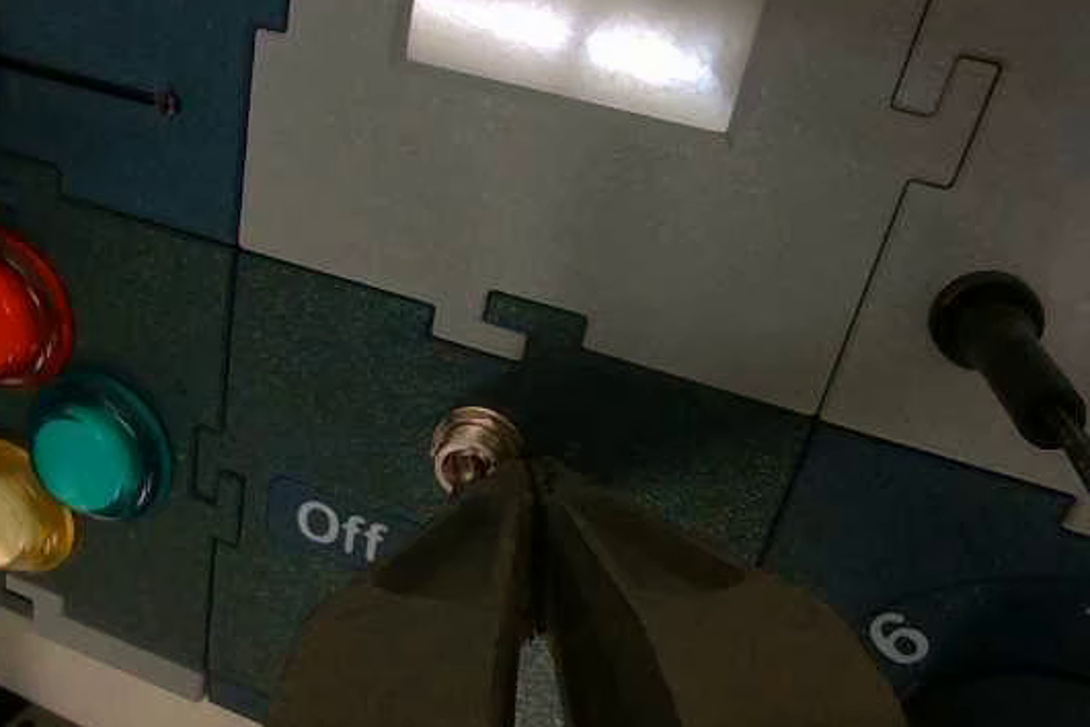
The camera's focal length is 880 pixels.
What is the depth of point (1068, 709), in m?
0.127
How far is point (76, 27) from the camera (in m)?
0.146
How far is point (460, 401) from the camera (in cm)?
14.9
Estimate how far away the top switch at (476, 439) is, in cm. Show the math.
Actual span ≈ 1.5 cm
Edges: (433, 464), (509, 420)
Apparent span = √((509 − 433)² + (464 − 420)²) = 88 px
Distance from the camera = focal length × actual span ÷ apparent span = 880 × 1.5 ÷ 88 = 15.0 cm
